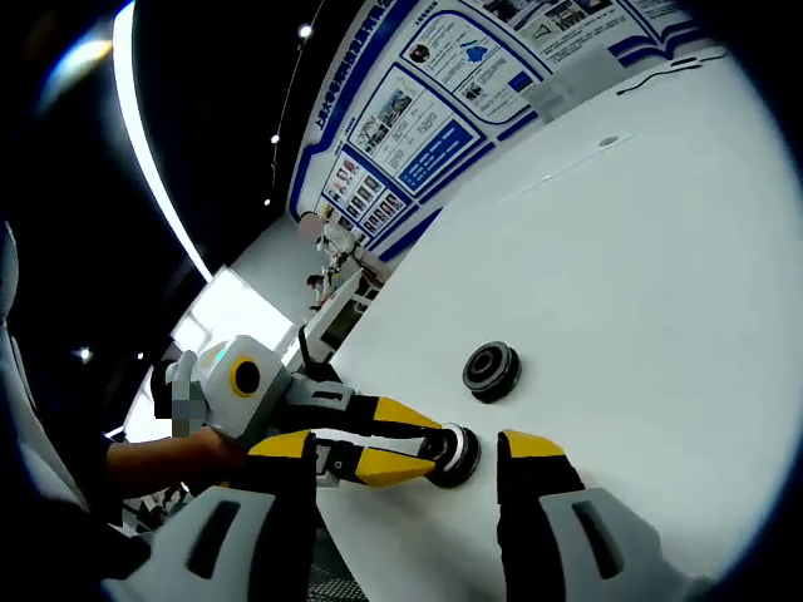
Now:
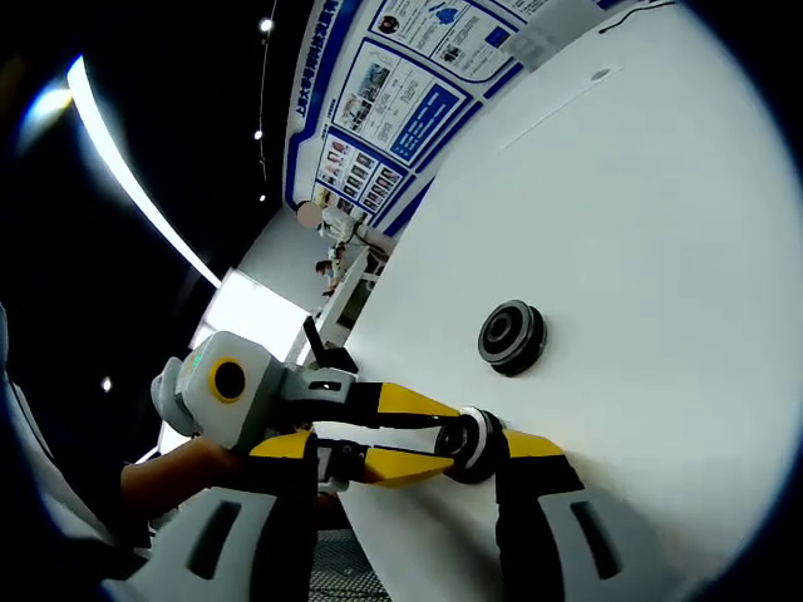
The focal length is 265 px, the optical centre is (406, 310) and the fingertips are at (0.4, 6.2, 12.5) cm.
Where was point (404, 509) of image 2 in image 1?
[379, 512]
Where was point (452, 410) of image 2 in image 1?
[436, 424]
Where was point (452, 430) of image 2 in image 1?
[434, 441]
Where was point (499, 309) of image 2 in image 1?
[484, 347]
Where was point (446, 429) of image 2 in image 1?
[428, 440]
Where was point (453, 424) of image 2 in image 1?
[435, 436]
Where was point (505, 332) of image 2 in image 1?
[486, 366]
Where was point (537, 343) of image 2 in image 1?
[512, 377]
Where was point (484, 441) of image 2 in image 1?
[460, 451]
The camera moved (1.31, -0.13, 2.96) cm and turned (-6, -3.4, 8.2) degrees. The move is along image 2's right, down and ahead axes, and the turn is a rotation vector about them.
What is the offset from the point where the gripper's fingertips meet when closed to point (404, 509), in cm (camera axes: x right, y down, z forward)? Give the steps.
Same point in image 1: (379, 512)
Lens distortion: too large to triangulate
Estimated depth ≈ 15.0 cm
Right of the camera ≈ -0.1 cm
Down from the camera ≈ 14.2 cm
From the fingertips = (right, down, depth) - fingertips = (-0.1, 14.2, 15.0) - (0.4, 6.2, 12.5) = (-0.5, 8.0, 2.5) cm
Would closing now pinch that exact spot? no
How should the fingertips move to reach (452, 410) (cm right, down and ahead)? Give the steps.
Same point in image 1: (436, 424)
Lens distortion: too large to triangulate
Estimated depth ≈ 13.7 cm
Right of the camera ≈ 2.5 cm
Down from the camera ≈ 5.5 cm
From the fingertips = (right, down, depth) - fingertips = (2.5, 5.5, 13.7) - (0.4, 6.2, 12.5) = (2.1, -0.7, 1.2) cm
Would closing now pinch that exact spot? maybe
